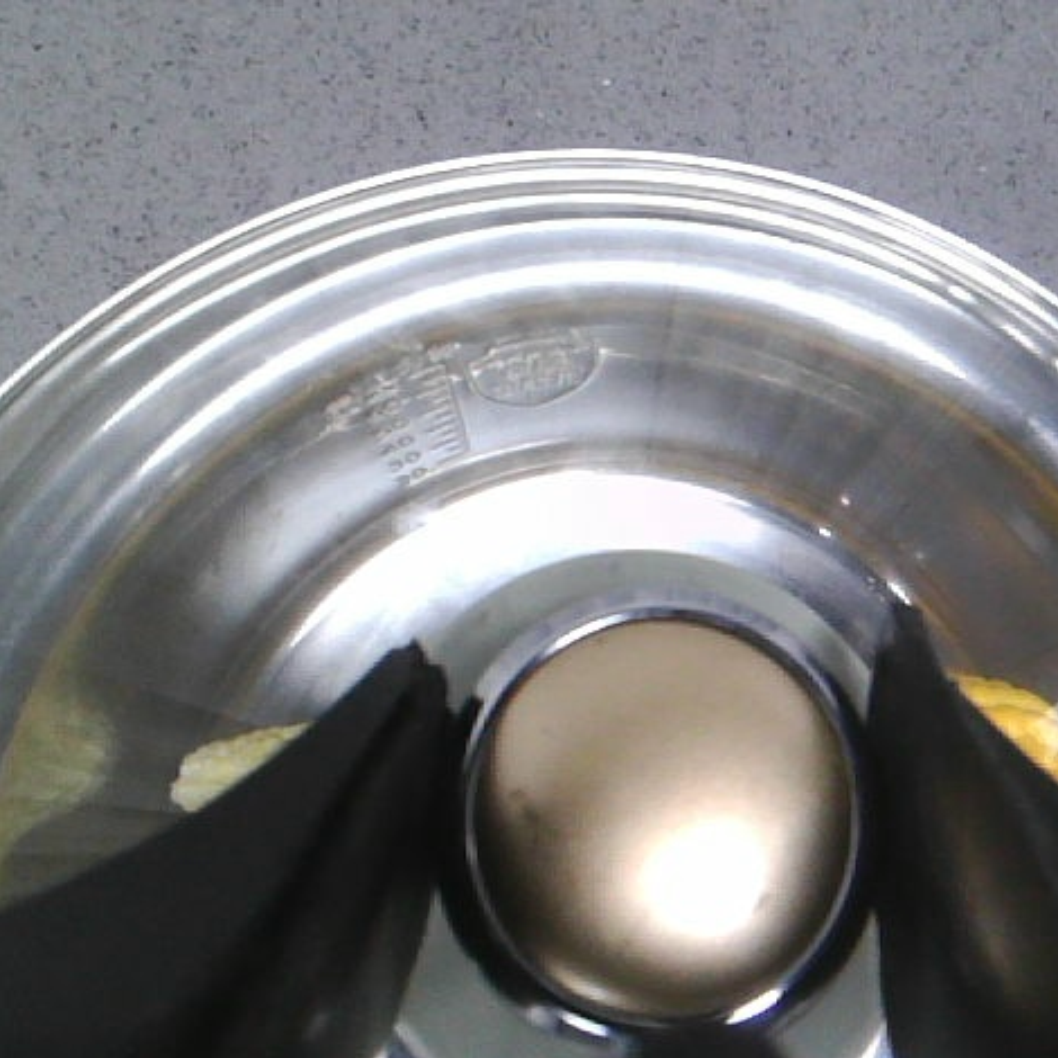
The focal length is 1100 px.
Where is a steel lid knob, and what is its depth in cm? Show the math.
Location: (656, 813)
Edges: (662, 620), (662, 1020)
Size in the image = 1020 − 620 = 400 px
Real size ≈ 3.7 cm
Depth = focal length × real size / size in the image = 1100 × 3.7 / 400 = 10.2 cm
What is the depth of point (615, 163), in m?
0.205
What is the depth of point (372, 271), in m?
0.191
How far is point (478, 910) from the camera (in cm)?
10.4
